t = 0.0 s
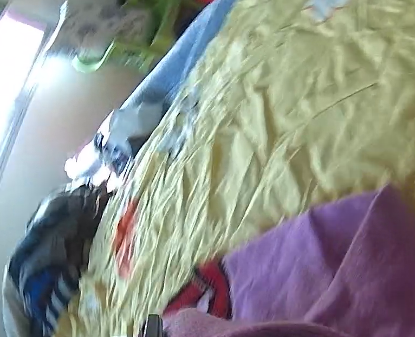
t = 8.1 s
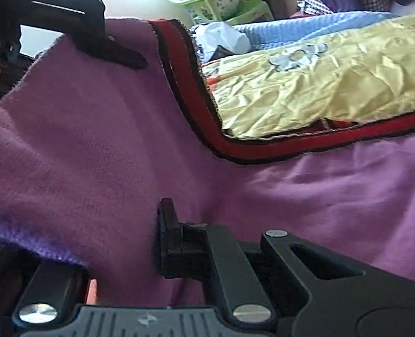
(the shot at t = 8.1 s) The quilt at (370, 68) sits forty-five centimetres from the camera.
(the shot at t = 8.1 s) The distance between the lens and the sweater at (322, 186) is twenty-eight centimetres.
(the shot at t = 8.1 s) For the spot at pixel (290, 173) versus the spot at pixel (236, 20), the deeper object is the spot at pixel (236, 20).
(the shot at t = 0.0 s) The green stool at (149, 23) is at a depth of two hundred four centimetres.
